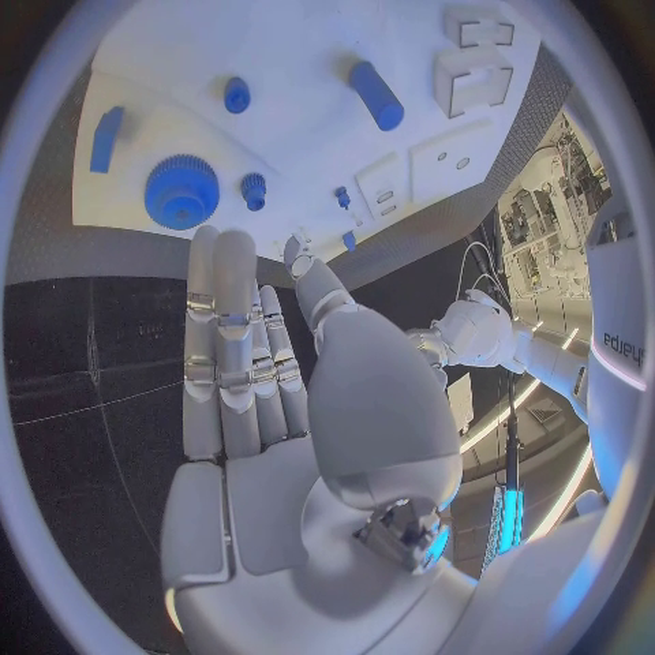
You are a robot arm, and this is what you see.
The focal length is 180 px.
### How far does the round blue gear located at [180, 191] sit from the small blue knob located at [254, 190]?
5.9cm

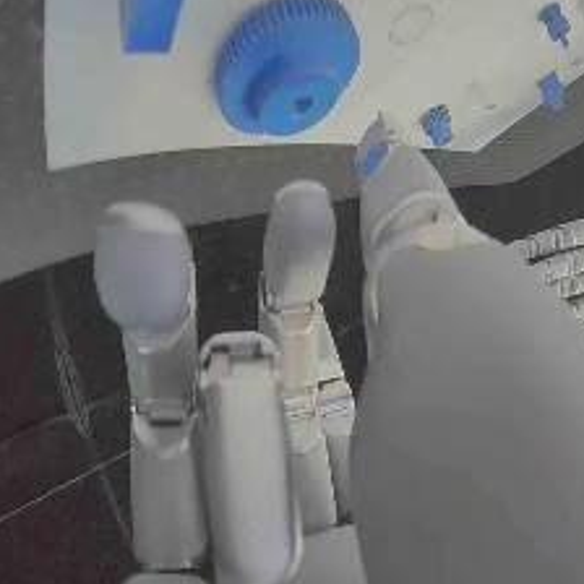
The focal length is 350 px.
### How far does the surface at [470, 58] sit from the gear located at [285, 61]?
13.6cm

